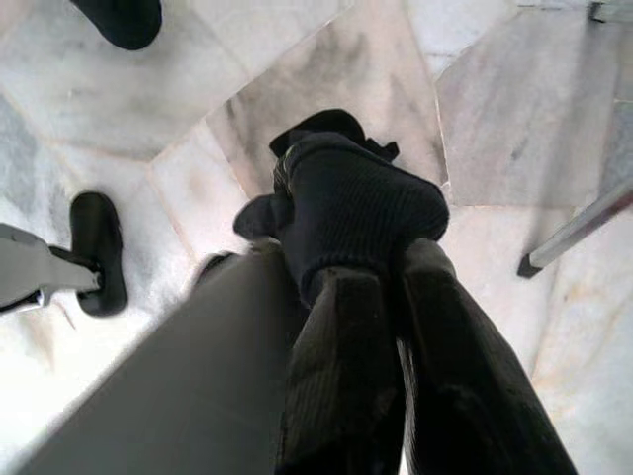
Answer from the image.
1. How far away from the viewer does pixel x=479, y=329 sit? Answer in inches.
Around 2.5 in
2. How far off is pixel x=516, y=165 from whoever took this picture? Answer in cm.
Around 60.6 cm
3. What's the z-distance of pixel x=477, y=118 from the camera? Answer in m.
Around 0.598 m
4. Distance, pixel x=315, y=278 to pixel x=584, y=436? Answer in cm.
Around 78.8 cm
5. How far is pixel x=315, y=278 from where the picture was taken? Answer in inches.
Around 3.5 in
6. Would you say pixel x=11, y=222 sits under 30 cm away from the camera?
No
